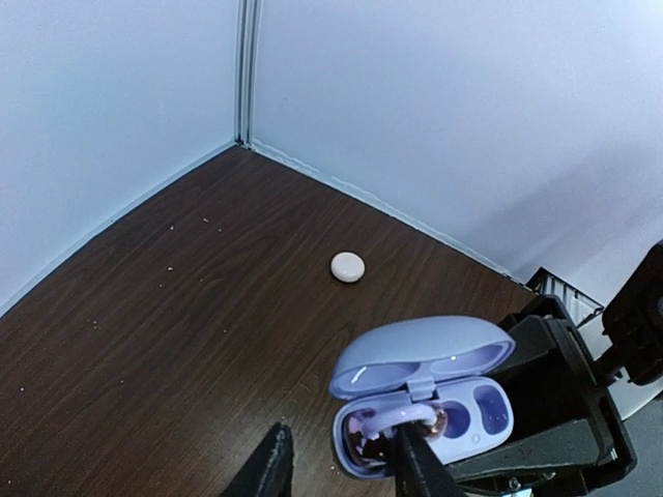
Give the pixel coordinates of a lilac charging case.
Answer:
(425, 383)

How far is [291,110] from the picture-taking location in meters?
0.673

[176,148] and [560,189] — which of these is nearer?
[560,189]

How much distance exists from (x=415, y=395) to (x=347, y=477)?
0.960ft

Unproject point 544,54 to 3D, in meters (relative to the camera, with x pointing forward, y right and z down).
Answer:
(0.387, 0.296, -0.298)

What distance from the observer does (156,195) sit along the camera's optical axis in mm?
571

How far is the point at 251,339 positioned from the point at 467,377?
353mm

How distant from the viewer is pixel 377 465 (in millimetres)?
92

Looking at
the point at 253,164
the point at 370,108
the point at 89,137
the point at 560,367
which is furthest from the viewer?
the point at 253,164

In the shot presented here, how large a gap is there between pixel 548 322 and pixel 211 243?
48.3cm

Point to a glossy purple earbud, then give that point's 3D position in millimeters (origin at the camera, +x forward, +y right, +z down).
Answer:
[399, 419], at (91, 17, 46)

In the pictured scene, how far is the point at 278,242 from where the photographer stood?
1.775ft

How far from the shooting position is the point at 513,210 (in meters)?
0.568

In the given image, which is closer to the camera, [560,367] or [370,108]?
[560,367]

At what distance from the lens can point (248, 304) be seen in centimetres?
45.6

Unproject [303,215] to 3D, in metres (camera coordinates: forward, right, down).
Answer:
(0.591, -0.064, -0.075)

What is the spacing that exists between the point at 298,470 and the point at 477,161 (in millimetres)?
533

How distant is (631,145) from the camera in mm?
387

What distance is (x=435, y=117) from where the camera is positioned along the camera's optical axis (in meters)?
0.542
